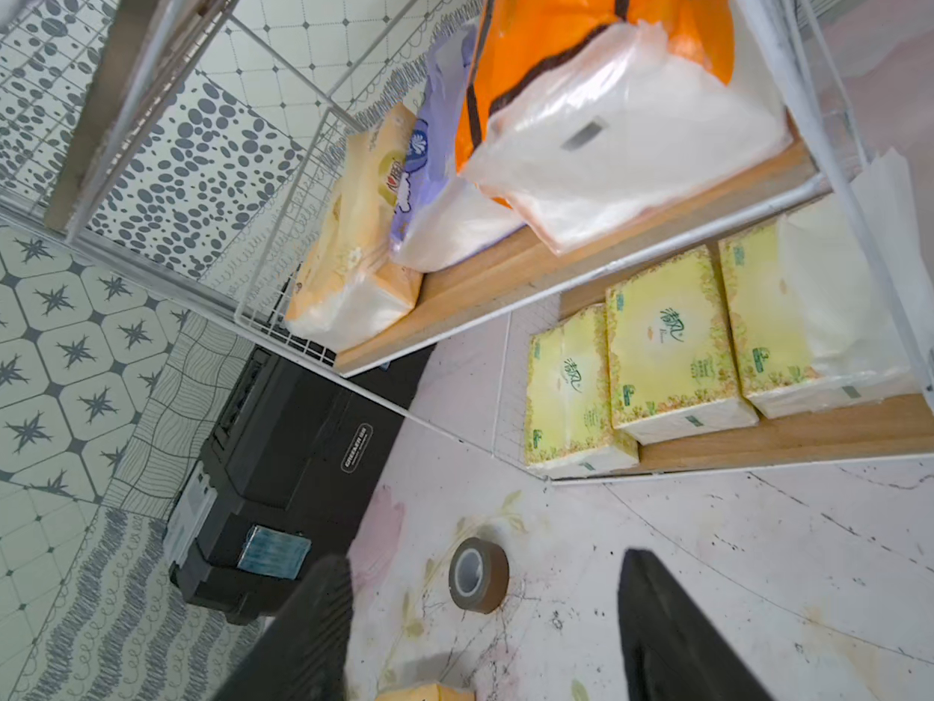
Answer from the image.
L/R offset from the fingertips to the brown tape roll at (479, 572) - Left 3 millimetres
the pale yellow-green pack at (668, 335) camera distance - 380 millimetres
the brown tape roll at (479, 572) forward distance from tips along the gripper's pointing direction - 246 millimetres
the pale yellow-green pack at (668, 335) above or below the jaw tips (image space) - Above
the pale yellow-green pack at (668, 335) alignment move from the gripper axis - Right 140 millimetres, down 108 millimetres
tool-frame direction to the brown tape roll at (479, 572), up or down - Down
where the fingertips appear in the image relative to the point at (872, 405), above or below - Below
